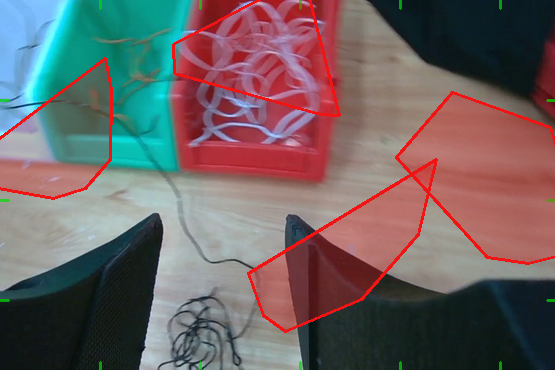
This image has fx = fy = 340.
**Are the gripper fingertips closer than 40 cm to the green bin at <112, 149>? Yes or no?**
yes

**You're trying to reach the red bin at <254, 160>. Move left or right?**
right

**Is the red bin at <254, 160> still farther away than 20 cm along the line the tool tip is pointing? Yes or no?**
no

